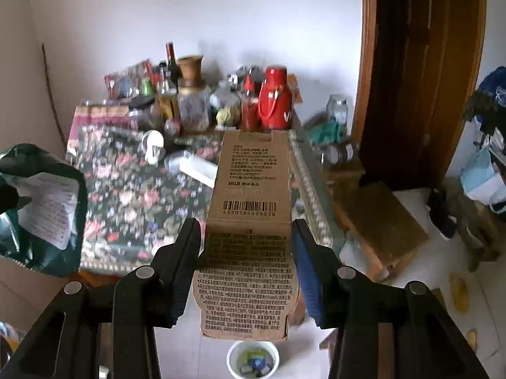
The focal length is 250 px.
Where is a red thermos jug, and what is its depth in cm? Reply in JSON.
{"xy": [274, 97], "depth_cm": 68.9}
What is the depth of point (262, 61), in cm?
96.8
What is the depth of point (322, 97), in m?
1.063
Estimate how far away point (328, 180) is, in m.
1.017
